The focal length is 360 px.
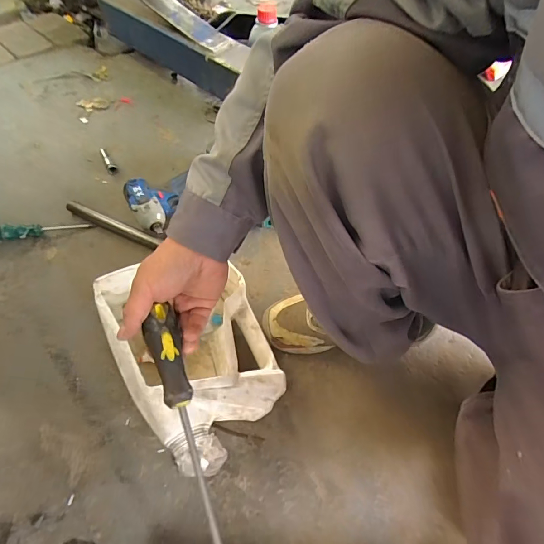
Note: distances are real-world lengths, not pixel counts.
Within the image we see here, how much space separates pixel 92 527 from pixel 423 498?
438mm

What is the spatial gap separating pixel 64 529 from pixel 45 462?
3.58 inches

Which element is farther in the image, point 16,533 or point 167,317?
point 16,533

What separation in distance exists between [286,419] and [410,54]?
0.485m

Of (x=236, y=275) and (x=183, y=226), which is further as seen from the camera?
(x=236, y=275)

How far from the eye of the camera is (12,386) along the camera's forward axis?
564mm

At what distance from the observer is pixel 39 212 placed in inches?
30.81

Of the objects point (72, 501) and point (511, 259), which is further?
point (72, 501)

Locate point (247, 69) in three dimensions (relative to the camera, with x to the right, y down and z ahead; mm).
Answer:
(-21, -169, 302)

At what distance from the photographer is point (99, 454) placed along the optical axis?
0.510 meters

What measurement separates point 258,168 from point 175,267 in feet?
0.391

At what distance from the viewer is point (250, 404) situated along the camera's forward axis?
495 millimetres

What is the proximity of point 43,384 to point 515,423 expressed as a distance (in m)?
0.627

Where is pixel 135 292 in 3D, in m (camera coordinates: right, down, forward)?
(-0.130, 0.019, 0.346)

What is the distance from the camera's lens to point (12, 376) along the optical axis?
1.881 ft

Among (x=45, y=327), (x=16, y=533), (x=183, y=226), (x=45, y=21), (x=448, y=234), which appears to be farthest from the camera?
(x=45, y=21)

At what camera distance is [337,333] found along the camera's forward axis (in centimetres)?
44.3

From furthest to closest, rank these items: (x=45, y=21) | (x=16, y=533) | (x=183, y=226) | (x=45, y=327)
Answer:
(x=45, y=21)
(x=45, y=327)
(x=16, y=533)
(x=183, y=226)

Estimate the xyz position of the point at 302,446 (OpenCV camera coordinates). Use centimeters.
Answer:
(4.5, 25.3, 52.4)

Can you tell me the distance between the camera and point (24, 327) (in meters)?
0.619

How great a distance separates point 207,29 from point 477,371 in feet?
2.928

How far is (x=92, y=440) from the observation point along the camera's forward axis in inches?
20.51

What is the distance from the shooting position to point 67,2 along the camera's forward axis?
1307mm
